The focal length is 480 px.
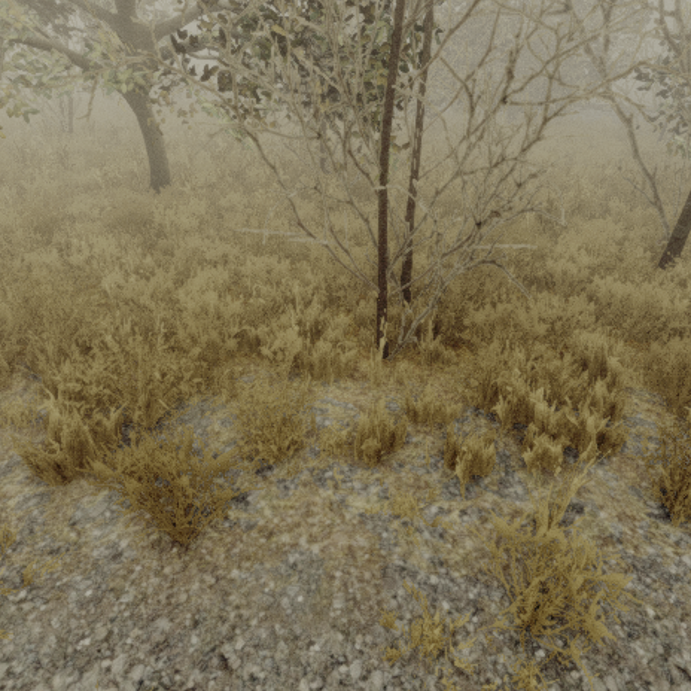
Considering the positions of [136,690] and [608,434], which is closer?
[136,690]

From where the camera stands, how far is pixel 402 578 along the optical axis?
248cm

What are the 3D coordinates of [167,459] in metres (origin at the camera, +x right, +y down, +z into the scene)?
(-0.79, 0.50, 2.22)

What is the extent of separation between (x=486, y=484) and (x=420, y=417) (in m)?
0.66

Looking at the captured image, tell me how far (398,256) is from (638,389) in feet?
7.78

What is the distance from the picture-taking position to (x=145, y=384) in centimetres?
322

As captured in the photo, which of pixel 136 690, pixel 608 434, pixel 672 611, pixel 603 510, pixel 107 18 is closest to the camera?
pixel 136 690

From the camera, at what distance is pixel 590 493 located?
2961mm

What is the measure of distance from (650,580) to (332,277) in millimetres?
3860

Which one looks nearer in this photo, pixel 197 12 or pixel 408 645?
pixel 408 645

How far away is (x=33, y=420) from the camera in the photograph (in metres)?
3.30

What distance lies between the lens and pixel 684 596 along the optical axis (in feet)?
7.95

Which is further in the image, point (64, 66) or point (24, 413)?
point (64, 66)

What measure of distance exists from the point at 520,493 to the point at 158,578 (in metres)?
2.06

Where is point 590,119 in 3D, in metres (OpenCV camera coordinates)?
(11.48, -10.60, 21.17)

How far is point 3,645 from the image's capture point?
2.21 metres

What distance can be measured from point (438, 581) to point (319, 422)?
135cm

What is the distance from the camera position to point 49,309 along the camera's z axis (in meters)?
3.92

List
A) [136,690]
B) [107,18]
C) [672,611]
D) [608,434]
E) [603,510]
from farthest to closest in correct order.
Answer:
1. [107,18]
2. [608,434]
3. [603,510]
4. [672,611]
5. [136,690]

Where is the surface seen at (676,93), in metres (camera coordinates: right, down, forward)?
(6.93, -5.29, 9.34)

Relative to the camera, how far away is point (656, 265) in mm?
6586

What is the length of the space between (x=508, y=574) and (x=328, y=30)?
12.5ft

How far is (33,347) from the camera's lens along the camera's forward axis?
3.78 m
